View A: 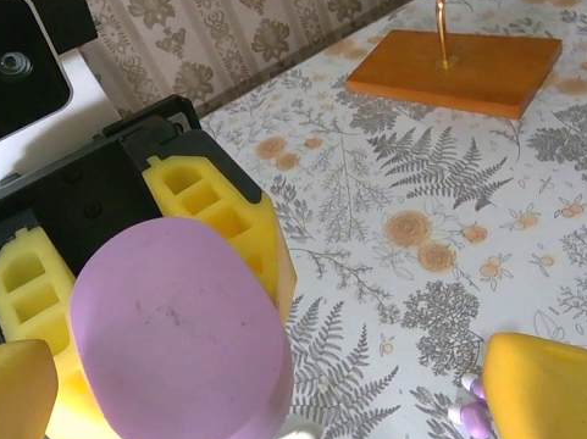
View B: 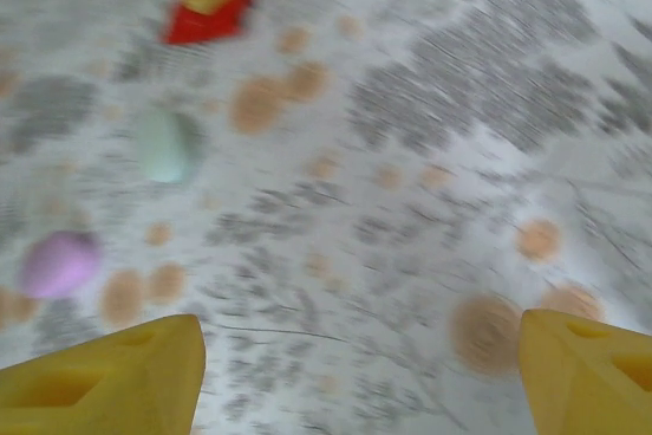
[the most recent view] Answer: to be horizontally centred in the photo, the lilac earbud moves right.
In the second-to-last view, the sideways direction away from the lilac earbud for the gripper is left.
